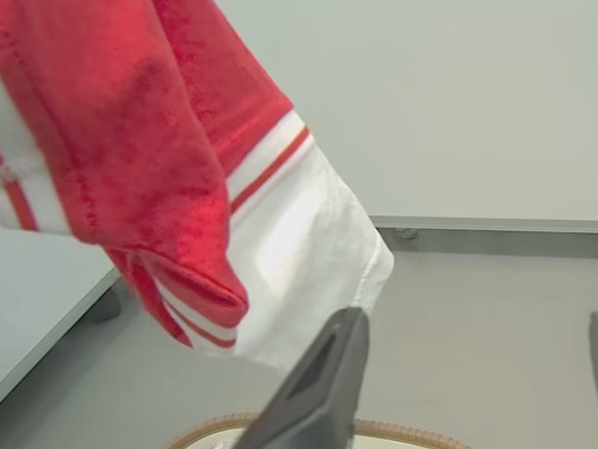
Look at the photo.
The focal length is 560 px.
**Question:** Is the surface at (11, 65) set back farther from the camera than the surface at (17, 261)? Write 1 for yes and 0 for no.
**Answer:** 0

**Question:** Estimate, in the real 3D scene, the distance from the surface at (17, 261) to the surface at (266, 28). Give it in inches. Roughly is fine.
**Answer:** 16

**Question:** Estimate the camera's range to the surface at (78, 375). Give it in inches. Roughly is fine.
**Answer:** 34

